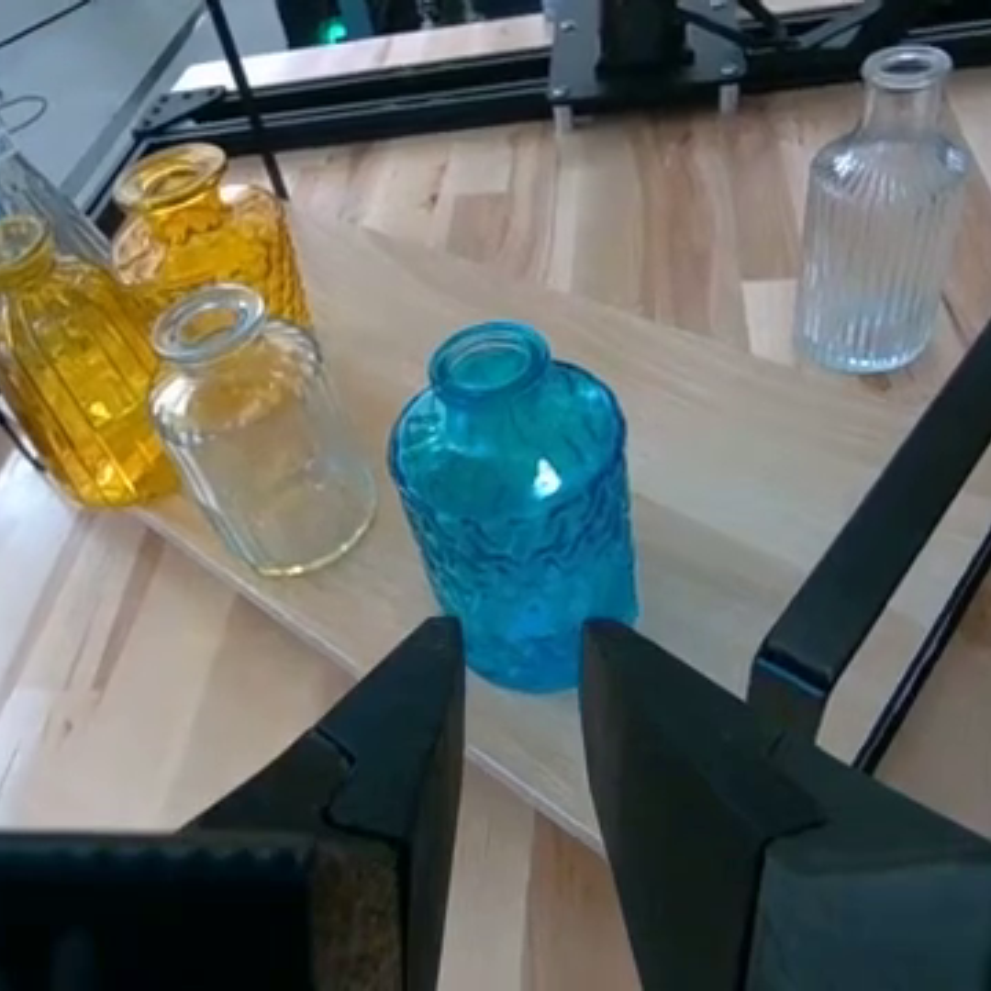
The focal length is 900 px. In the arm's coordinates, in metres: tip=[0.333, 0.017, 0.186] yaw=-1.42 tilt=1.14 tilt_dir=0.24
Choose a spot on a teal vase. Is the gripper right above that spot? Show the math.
Teal vase: pixel (516, 538)
Going straight down, the gripper lands: below the picture
Offset right in the picture ≈ -0.009 m
Offset up in the picture ≈ 0.088 m
Picture right, in the arm's axes = (cos(yaw), sin(yaw)) = (cos(-1.42), sin(-1.42)) = (0.150, -0.989)
Picture up, in the arm's axes = (-sin(yaw), cos(yaw)) = (0.989, 0.150)
Move = offset right * picture right + offset up * picture up = -0.009 * (0.150, -0.989) + 0.088 * (0.989, 0.150) = (0.086, 0.022) m
Target = tip + move = (0.333, 0.017) + (0.086, 0.022) = (0.419, 0.039) m
Distance to move = sqrt(0.086^2 + 0.022^2) = 0.089 m
Lined up (within 0.02 m)? 0.089 >= 0.02, so no
